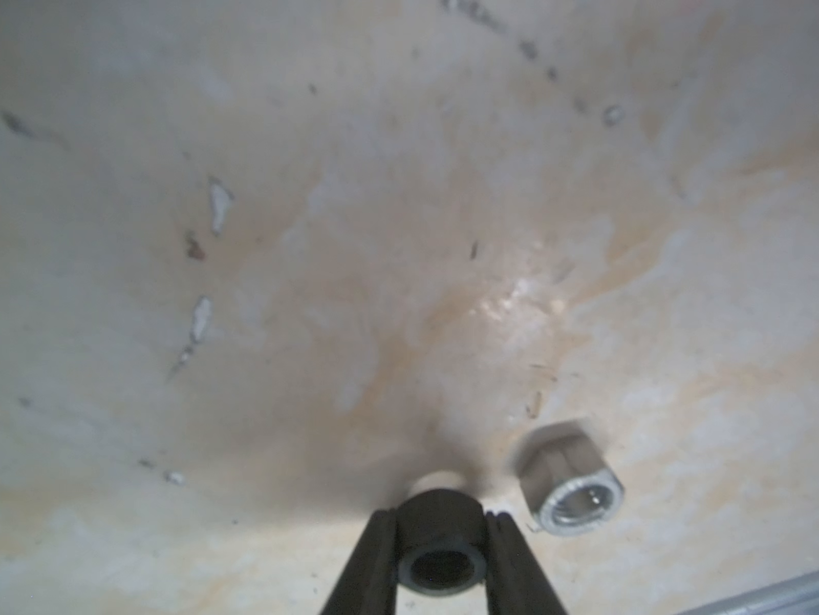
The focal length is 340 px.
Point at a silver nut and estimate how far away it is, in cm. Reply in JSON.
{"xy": [570, 488], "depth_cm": 8.8}
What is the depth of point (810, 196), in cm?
7.2
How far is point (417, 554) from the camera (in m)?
0.081
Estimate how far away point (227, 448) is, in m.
0.082
